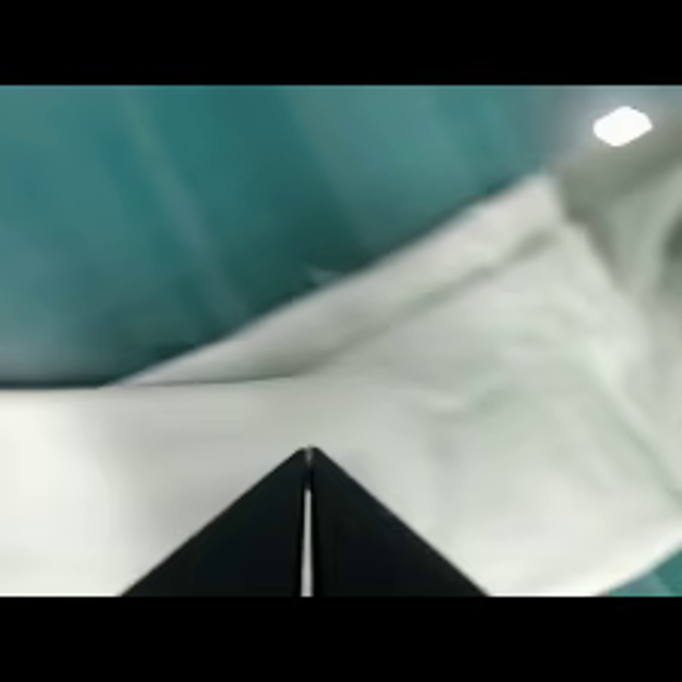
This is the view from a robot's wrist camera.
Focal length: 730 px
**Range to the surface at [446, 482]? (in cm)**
28.9cm

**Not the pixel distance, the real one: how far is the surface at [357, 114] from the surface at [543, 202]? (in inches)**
3.3in

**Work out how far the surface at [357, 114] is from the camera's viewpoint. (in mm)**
289mm

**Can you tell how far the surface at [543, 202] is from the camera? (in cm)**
30.0cm

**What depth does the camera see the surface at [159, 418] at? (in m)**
0.271m

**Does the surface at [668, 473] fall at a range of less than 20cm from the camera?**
no

